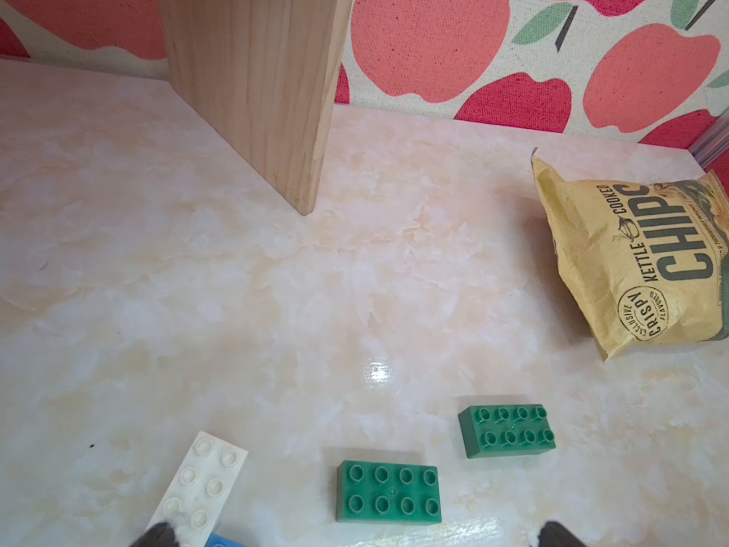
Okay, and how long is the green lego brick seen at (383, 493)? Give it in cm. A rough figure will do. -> It's about 6 centimeters long.
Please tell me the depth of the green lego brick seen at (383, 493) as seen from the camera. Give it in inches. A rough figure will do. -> Looks like 9 inches.
